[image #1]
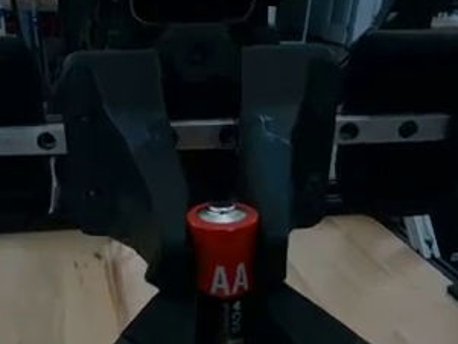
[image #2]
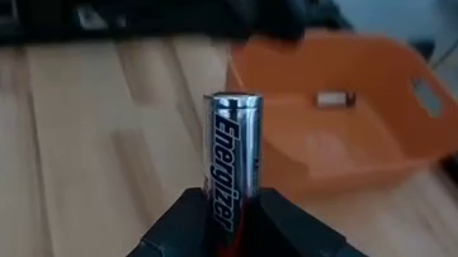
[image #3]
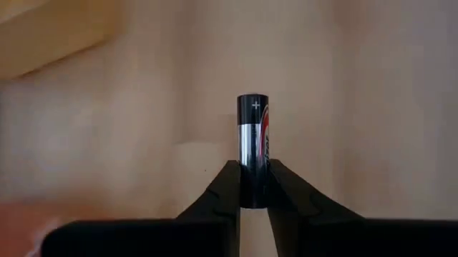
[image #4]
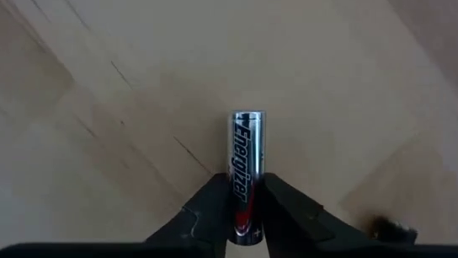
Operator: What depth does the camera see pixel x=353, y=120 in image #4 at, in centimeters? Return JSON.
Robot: {"result_cm": 11.3}
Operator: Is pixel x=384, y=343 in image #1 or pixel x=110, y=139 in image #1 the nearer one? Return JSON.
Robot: {"result": "pixel x=110, y=139 in image #1"}
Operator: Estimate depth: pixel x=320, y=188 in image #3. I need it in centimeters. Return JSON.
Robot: {"result_cm": 17.2}
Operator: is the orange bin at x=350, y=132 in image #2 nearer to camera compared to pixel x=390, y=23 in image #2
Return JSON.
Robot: {"result": true}
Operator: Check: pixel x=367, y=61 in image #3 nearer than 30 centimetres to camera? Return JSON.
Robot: {"result": true}
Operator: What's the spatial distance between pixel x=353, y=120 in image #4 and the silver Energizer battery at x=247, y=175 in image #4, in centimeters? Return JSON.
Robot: {"result_cm": 5.5}
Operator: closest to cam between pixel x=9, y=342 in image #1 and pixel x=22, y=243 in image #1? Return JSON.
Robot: {"result": "pixel x=9, y=342 in image #1"}
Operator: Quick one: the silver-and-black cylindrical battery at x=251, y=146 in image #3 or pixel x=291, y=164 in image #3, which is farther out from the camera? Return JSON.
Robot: {"result": "pixel x=291, y=164 in image #3"}
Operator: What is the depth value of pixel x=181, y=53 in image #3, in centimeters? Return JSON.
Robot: {"result_cm": 20.4}
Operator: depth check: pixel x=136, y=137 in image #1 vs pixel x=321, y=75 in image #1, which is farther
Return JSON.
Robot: {"result": "pixel x=321, y=75 in image #1"}
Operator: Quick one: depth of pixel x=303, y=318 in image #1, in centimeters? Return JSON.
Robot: {"result_cm": 8.0}
